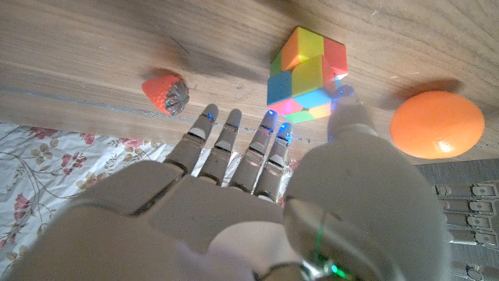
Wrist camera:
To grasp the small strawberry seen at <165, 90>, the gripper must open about 4.1 centimeters.
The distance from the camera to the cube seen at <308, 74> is 12.5 centimeters.
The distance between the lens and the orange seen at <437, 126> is 17.7 centimeters.
